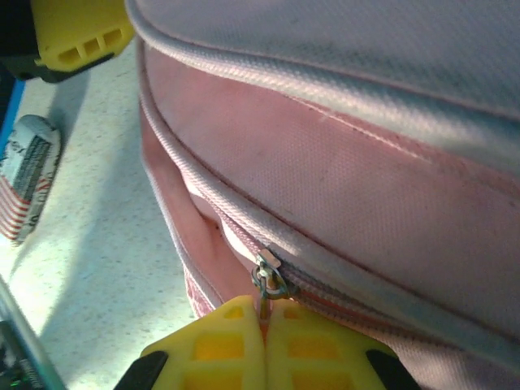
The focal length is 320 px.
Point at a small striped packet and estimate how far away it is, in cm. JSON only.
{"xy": [28, 174], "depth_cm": 34.2}
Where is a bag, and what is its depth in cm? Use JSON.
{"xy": [366, 162], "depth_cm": 7.6}
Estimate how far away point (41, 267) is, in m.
0.357
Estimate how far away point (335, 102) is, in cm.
6.2
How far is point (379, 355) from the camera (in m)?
0.061
